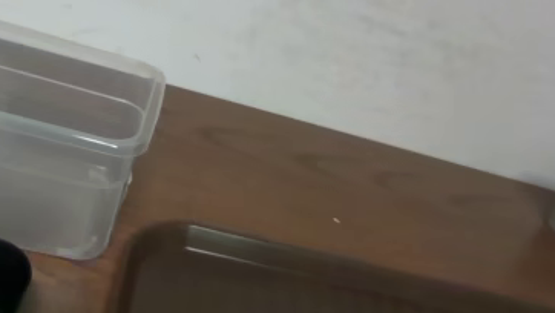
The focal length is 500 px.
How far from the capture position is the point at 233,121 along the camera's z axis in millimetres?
580

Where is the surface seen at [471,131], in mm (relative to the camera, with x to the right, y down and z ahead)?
(255, -33, 693)

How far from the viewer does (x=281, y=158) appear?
54.0 cm

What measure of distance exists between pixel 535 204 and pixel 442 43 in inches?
9.75

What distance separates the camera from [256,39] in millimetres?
598

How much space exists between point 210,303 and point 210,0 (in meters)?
0.369

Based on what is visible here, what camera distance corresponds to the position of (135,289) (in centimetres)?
30.8

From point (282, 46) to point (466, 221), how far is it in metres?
0.288

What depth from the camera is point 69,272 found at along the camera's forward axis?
0.303 m

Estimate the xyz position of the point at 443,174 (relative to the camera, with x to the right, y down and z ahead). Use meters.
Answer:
(0.211, 0.024, 0.665)

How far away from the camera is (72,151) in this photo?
0.860 feet

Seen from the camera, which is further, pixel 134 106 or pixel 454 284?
pixel 454 284

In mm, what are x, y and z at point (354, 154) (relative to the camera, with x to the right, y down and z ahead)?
(92, -2, 621)

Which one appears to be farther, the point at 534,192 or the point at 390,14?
the point at 534,192

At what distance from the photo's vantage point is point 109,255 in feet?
1.079

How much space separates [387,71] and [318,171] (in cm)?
17.7

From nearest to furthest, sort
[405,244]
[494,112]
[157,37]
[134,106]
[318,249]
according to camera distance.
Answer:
1. [134,106]
2. [318,249]
3. [405,244]
4. [157,37]
5. [494,112]

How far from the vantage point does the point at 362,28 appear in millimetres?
606

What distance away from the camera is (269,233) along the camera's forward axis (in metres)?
0.415

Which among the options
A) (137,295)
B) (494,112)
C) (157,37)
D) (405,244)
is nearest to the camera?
(137,295)

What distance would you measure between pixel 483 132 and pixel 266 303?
18.56 inches

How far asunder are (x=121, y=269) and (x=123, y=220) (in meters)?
0.056

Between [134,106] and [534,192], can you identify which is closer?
[134,106]
